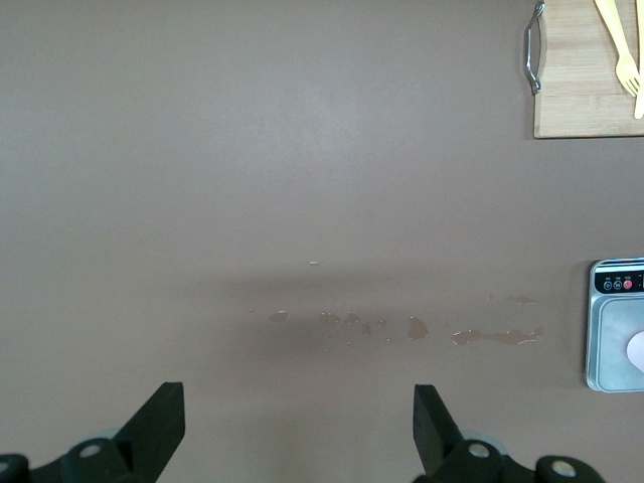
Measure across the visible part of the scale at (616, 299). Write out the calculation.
Actual size ~ 19.5 cm
Edges: (615, 259), (615, 391)
Apparent size = 391 - 259 = 132 px
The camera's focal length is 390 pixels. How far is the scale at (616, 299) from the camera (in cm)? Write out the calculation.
Depth = focal length * actual size / apparent size = 390 * 19.5 / 132 = 57.6 cm
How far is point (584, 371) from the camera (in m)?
0.599
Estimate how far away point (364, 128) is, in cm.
54.5
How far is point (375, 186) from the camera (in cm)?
55.7
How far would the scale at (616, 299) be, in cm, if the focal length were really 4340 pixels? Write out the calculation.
Depth = focal length * actual size / apparent size = 4340 * 19.5 / 132 = 641.1 cm
